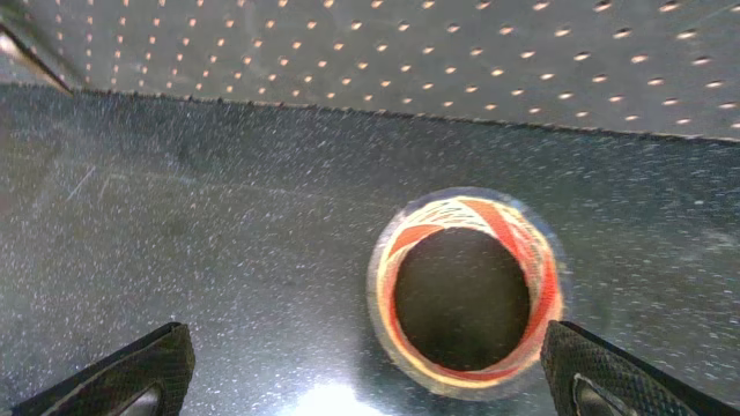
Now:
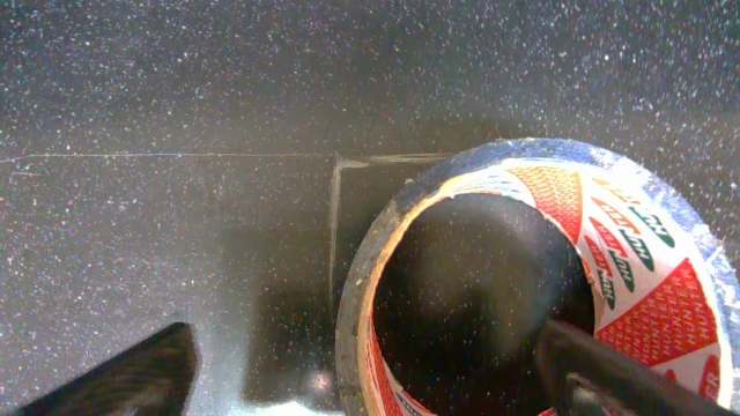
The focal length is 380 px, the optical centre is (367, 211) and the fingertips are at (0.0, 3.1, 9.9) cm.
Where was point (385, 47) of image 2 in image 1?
[435, 152]
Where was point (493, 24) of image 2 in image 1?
[500, 146]
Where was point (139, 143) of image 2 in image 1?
[290, 186]
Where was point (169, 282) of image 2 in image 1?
[290, 264]
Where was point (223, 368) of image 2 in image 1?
[310, 319]
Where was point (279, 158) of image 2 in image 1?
[364, 205]
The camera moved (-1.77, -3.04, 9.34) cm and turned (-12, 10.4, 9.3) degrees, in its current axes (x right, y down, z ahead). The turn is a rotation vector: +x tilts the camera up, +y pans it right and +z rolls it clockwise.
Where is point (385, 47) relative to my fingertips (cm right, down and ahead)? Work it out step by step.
In image 1: (435, 152)
Lens distortion: small
Without the rotation = (435, 152) rotated by (12, -10.4, -9.3) degrees = (350, 63)
Parallax in x = 350 - 385 = -35 px
Pixels from centre = 350 - 367 = -17 px
Depth = (focal length * move right - pixels from centre * move ahead) / parallax = (380 * (-1.77) - (-17) * 9.34) / (-35) = (-672.6 - (-158.78)) / (-35) = -513.82 / (-35) = 14.7 cm
Right of the camera = (x - centre x) * depth / focal length = (385 - 367) * 14.7 / 380 = 0.7 cm
Down from the camera = (y - centre y) * depth / focal length = (47 - 211) * 14.7 / 380 = -6.3 cm
Offset = (right, down, depth) - fingertips = (0.7, -6.3, 14.7) - (0.0, 3.1, 9.9) = (0.7, -9.4, 4.8) cm
Between the fingers? no
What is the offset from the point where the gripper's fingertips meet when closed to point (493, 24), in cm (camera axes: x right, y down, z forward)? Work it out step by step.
In image 1: (500, 146)
Lens distortion: small
Without the rotation = (500, 146) rotated by (12, -10.4, -9.3) degrees = (414, 49)
Parallax in x = 414 - 493 = -79 px
Pixels from centre = 414 - 367 = 47 px
Depth = (focal length * move right - pixels from centre * move ahead) / parallax = (380 * (-1.77) - 47 * 9.34) / (-79) = (-672.6 - 438.98) / (-79) = -1111.58 / (-79) = 14.1 cm
Right of the camera = (x - centre x) * depth / focal length = (493 - 367) * 14.1 / 380 = 4.7 cm
Down from the camera = (y - centre y) * depth / focal length = (24 - 211) * 14.1 / 380 = -6.9 cm
Offset = (right, down, depth) - fingertips = (4.7, -6.9, 14.1) - (0.0, 3.1, 9.9) = (4.7, -10.0, 4.2) cm
Between the fingers? no
